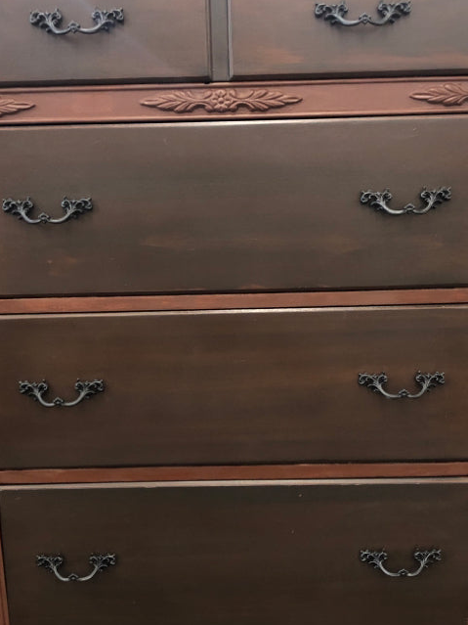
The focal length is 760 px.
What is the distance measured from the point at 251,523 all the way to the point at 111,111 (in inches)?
27.1

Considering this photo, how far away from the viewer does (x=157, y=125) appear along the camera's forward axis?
111 centimetres

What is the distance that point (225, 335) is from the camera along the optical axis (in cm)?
118

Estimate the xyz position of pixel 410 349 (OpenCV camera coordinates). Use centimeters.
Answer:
(28, 6, 118)

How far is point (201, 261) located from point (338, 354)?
0.26 m

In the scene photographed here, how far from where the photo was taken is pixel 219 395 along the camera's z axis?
1.20 metres

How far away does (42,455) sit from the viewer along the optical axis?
4.02ft

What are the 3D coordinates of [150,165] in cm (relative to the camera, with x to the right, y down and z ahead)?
(-12, -22, 112)

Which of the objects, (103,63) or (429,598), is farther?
(429,598)

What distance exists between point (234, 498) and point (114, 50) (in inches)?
28.2

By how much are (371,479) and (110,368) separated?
0.46 meters

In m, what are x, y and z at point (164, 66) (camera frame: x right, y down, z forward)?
(-0.10, -0.35, 1.08)

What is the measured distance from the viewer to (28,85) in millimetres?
1092

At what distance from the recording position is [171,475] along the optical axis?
4.07 feet

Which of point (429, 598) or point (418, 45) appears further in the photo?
point (429, 598)

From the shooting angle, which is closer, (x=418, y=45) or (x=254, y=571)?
(x=418, y=45)

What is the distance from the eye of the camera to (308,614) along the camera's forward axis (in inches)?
50.9

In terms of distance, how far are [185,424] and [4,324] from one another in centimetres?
32

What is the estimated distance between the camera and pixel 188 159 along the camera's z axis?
3.67ft

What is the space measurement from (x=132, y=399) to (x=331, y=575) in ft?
1.48

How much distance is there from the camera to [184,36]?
1.07 meters
